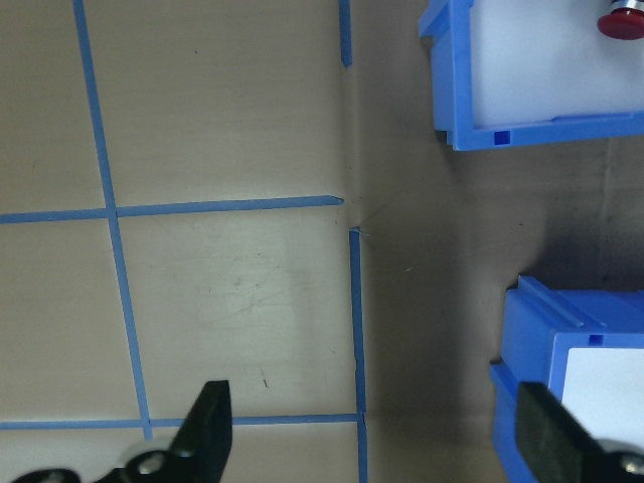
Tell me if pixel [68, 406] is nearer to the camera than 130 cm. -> Yep
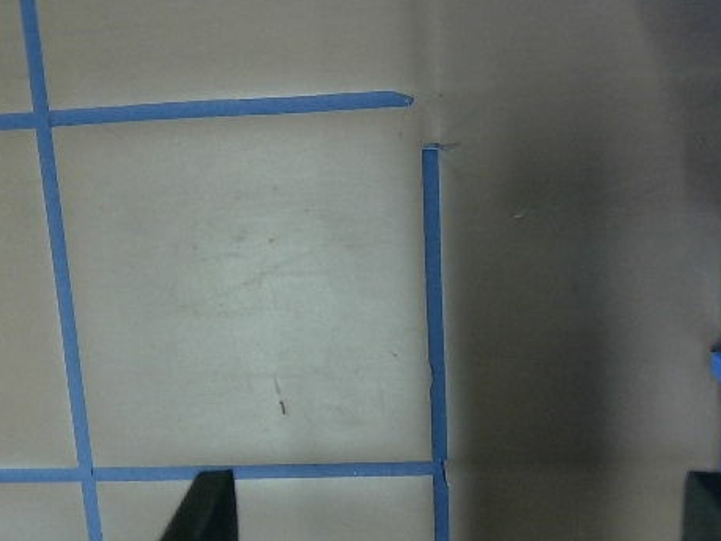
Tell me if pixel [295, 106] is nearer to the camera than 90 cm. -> Yep
